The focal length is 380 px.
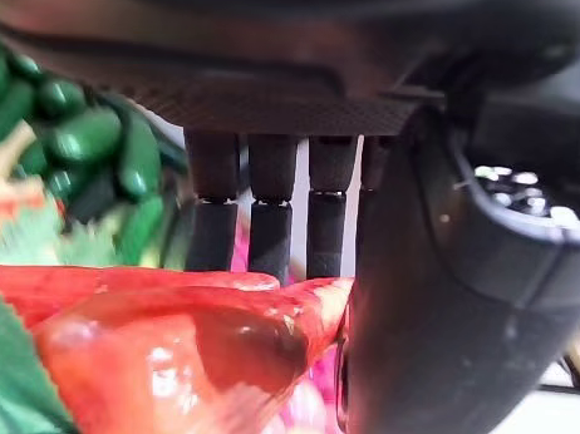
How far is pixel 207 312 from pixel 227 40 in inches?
1.64

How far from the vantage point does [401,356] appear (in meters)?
0.059

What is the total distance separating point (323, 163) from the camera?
5.75 inches

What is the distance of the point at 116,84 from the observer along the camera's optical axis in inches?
2.47

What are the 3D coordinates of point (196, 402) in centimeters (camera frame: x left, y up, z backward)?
(1.4, -2.8, -5.7)

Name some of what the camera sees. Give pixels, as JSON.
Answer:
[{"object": "orange carrot", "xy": [181, 353]}]

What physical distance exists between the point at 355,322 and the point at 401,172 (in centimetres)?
3.0

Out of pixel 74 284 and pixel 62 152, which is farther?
pixel 62 152

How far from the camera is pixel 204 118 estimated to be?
3.47 inches

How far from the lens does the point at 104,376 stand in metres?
0.051

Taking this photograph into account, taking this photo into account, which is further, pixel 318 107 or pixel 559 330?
pixel 318 107

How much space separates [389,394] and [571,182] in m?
0.044

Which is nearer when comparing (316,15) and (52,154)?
(316,15)

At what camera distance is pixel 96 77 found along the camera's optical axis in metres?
0.060

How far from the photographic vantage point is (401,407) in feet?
0.213

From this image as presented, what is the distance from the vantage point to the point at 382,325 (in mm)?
60

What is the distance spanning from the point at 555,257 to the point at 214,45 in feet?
0.161

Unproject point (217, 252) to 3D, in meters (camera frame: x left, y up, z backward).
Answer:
(0.026, -0.013, -0.142)
